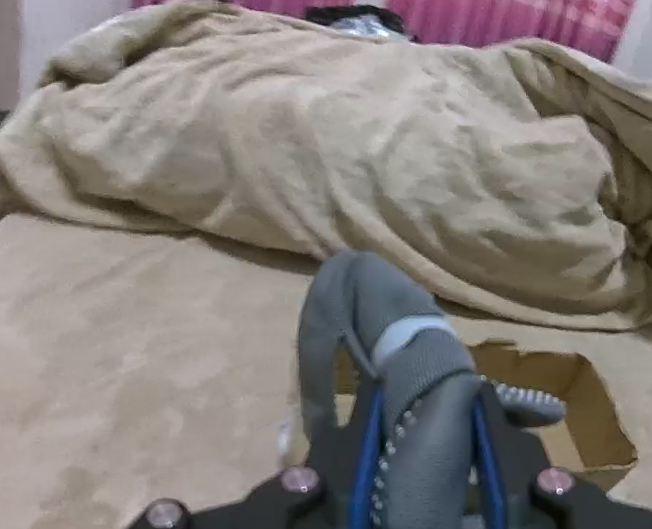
Input: What's the z-distance of pixel (200, 120) from the camera?
Output: around 46.7 cm
Input: which is deeper pixel (236, 468) or pixel (308, 239)
Output: pixel (308, 239)
Input: What's the length of the vector from pixel (200, 120) to the crumpled beige blanket at pixel (391, 149)?
Output: around 21.3 cm
Input: Could you check which is nearer to the camera, pixel (165, 66) or pixel (258, 405)?
Output: pixel (258, 405)
Input: Please estimate how far pixel (236, 468) lies from pixel (114, 95).
Output: around 45.3 cm
Input: distance camera pixel (114, 95)
Output: around 49.5 cm
